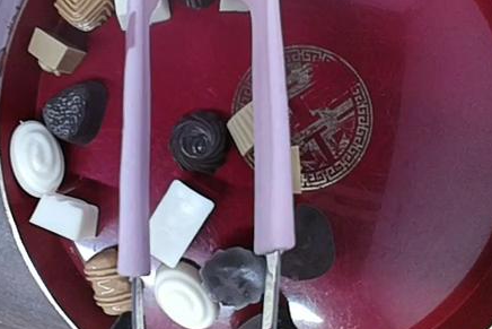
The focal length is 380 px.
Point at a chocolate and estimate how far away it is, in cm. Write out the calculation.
Pixel: (200, 140)
Opposite edges: (194, 172), (206, 110)
Span in pixels = √((206 − 194)² + (172 − 110)²) = 63 px
Real span ≈ 2.9 cm
Depth = focal length × real span ÷ span in pixels = 380 × 2.9 ÷ 63 = 17.5 cm
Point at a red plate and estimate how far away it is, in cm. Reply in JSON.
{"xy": [440, 80], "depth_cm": 17.2}
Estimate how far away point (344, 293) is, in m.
0.171
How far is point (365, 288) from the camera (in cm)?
16.9
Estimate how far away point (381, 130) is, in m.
0.175
